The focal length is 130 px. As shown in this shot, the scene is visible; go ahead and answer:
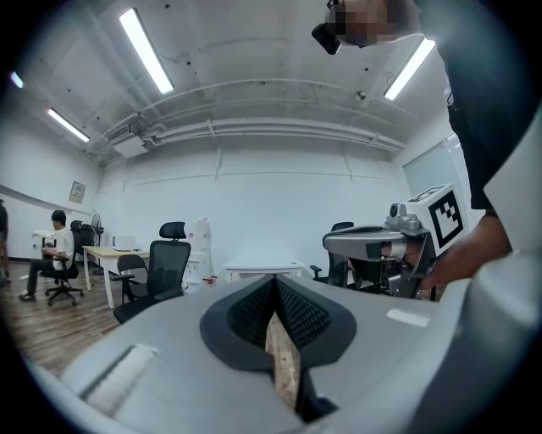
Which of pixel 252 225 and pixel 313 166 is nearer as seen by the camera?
pixel 252 225

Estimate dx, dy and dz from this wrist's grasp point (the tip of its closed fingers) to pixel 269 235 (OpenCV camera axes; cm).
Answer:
(-3.0, 25.1, 174.2)

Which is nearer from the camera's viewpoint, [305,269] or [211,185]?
[305,269]

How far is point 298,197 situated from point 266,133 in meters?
1.132

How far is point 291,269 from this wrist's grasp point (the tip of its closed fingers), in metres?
1.275

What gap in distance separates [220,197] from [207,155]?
919mm

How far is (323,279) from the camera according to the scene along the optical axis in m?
1.516

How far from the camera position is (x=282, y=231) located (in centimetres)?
186.5

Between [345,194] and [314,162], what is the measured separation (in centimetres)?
78.9

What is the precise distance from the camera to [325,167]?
6.906ft

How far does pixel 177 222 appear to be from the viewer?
1.145 m

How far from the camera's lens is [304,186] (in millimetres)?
2013

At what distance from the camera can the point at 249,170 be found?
204.1 cm

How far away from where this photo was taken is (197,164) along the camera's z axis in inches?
80.54

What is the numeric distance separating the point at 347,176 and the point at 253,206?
5.800ft

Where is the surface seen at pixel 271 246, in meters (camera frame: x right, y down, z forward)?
(0.002, 0.463, 1.824)

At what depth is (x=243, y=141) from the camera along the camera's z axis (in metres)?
2.165

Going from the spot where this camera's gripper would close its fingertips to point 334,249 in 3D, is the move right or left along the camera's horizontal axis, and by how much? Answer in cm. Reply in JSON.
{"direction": "right", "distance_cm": 7.4}

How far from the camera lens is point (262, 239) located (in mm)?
1838

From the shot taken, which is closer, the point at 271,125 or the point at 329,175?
the point at 271,125

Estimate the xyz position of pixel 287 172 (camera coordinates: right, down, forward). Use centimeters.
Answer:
(27.0, -69.7, 205.2)

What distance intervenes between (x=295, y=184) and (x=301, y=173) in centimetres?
23.8

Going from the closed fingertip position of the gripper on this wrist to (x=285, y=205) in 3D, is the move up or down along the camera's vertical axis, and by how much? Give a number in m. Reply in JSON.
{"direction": "up", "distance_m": 0.190}

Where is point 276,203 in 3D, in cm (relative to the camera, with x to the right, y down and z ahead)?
(8.0, -16.2, 194.1)

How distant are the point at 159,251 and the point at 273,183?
5.714ft
